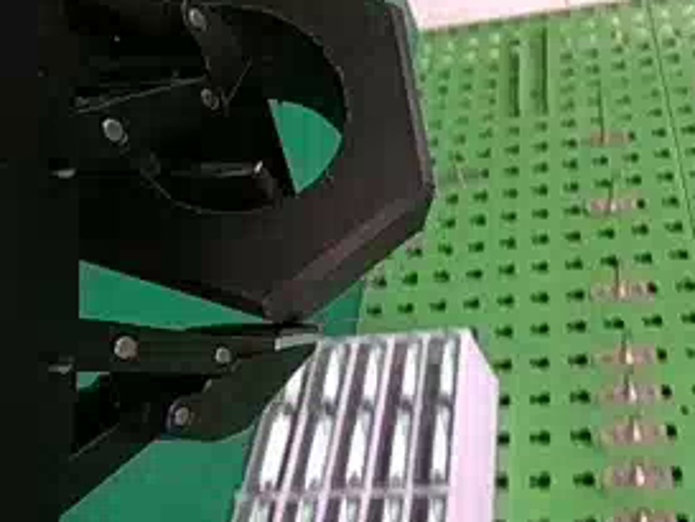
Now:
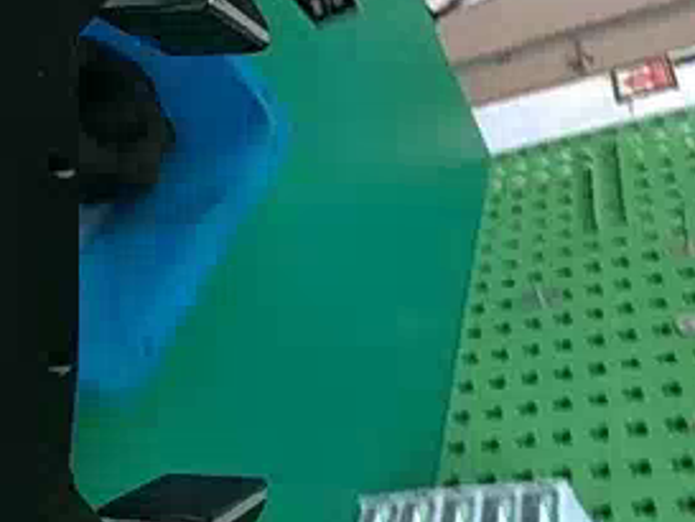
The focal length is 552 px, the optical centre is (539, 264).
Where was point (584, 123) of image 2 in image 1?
[517, 6]
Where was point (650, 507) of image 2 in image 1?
[544, 362]
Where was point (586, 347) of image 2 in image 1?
[499, 223]
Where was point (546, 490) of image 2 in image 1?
[450, 336]
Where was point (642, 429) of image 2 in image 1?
[544, 297]
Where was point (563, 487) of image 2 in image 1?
[466, 334]
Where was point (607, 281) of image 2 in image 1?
[524, 164]
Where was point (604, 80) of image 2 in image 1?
out of view
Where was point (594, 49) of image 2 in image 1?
out of view
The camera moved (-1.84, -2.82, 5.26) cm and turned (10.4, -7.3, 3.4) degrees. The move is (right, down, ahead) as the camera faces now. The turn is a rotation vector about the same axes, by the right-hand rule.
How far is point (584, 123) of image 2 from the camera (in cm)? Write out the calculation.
Same point in image 1: (517, 6)
Lens distortion: small
Without the rotation = (517, 6) rotated by (-10.4, 7.3, -3.4) degrees = (575, 119)
Disparity in x = 575 - 584 = -9 px, too small to triangulate
Depth by eye ~ 146.3 cm
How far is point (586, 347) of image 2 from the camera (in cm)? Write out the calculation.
Same point in image 1: (499, 223)
Lens distortion: small
Without the rotation = (499, 223) rotated by (-10.4, 7.3, -3.4) degrees = (570, 324)
Disparity in y = 324 - 347 = -23 px
Pixels from centre = 324 - 264 = 60 px
Depth = (focal length * move down - pixels from centre * move ahead) / disparity = (552 * (-2.82) - 60 * 5.26) / (-23) = (-1556.64 - 315.6) / (-23) = -1872.24 / (-23) = 81.4 cm
